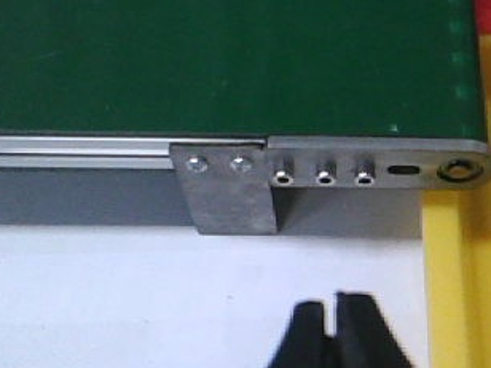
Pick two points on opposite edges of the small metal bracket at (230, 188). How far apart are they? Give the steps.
True size ~ 3.3 cm
Edges: (182, 188), (270, 188)
Apparent size = 270 - 182 = 88 px
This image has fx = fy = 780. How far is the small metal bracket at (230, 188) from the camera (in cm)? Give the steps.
Distance from the camera = focal length * true size / apparent size = 780 * 3.3 / 88 = 29.2 cm
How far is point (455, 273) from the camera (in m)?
0.287
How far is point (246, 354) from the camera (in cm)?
30.4
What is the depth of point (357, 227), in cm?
33.1
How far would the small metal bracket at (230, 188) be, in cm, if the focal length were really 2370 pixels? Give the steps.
Distance from the camera = focal length * true size / apparent size = 2370 * 3.3 / 88 = 88.9 cm
